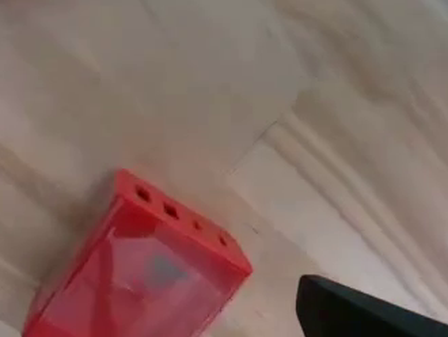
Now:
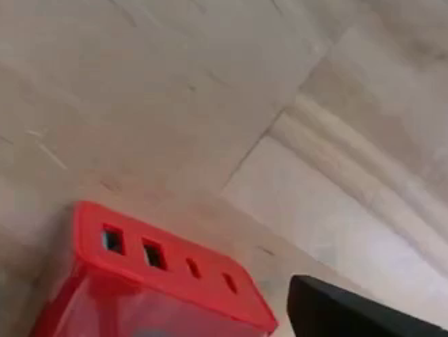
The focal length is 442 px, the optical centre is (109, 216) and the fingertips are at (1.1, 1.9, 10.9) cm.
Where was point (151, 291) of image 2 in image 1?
[163, 225]
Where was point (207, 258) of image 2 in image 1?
[207, 224]
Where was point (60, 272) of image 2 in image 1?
[97, 216]
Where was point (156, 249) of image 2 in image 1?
[172, 209]
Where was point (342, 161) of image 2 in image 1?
[318, 168]
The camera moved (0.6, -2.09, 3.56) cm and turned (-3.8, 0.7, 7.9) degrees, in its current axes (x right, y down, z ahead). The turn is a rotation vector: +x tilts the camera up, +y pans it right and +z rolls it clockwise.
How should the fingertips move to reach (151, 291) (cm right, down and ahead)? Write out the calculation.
Match in image 1: (163, 225)
Lens distortion: small
With the camera's turn undone = (163, 225) rotated by (3.8, -0.7, -7.9) degrees = (156, 189)
Parallax in y = 189 - 291 = -102 px
Pixels from centre = 189 - 216 = -27 px
Depth = (focal length × move down - pixels from centre × move ahead) / parallax = (442 × (-2.09) - (-27) × 3.56) / (-102) = (-923.78 - (-96.12)) / (-102) = -827.66 / (-102) = 8.1 cm
Right of the camera = (x - centre x) × depth / focal length = (151 - 109) × 8.1 / 442 = 0.8 cm
Down from the camera = (y - centre y) × depth / focal length = (291 - 216) × 8.1 / 442 = 1.4 cm
From the fingertips = (right, down, depth) - fingertips = (0.8, 1.4, 8.1) - (1.1, 1.9, 10.9) = (-0.3, -0.5, -2.8) cm
Between the fingers? maybe
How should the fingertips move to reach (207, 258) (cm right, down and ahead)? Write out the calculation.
Match in image 1: (207, 224)
Lens distortion: small
With the camera's turn undone = (207, 224) rotated by (3.8, -0.7, -7.9) degrees = (200, 182)
Parallax in y = 182 - 258 = -76 px
Pixels from centre = 182 - 216 = -34 px
Depth = (focal length × move down - pixels from centre × move ahead) / parallax = (442 × (-2.09) - (-34) × 3.56) / (-76) = (-923.78 - (-121.04)) / (-76) = -802.74 / (-76) = 10.6 cm
Right of the camera = (x - centre x) × depth / focal length = (207 - 109) × 10.6 / 442 = 2.4 cm
Down from the camera = (y - centre y) × depth / focal length = (258 - 216) × 10.6 / 442 = 1.0 cm
From the fingertips = (right, down, depth) - fingertips = (2.4, 1.0, 10.6) - (1.1, 1.9, 10.9) = (1.3, -0.9, -0.3) cm
Between the fingers? yes
